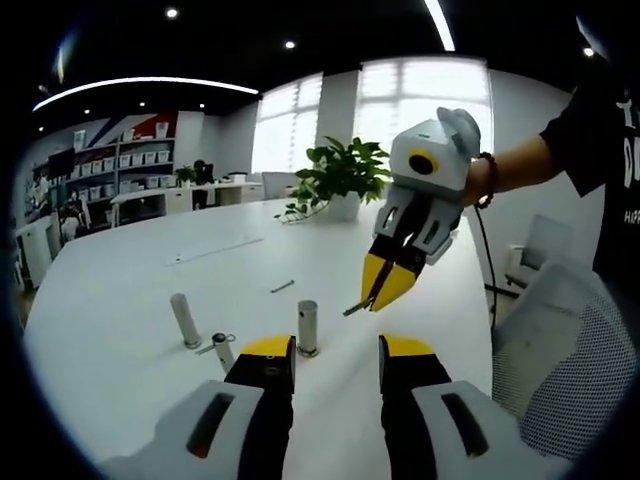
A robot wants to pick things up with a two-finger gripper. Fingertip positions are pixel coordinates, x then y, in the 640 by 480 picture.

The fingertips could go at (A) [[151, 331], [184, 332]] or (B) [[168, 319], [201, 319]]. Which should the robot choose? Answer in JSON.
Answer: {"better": "B", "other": "slips"}

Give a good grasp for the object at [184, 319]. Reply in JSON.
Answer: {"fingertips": [[168, 324], [200, 315]]}

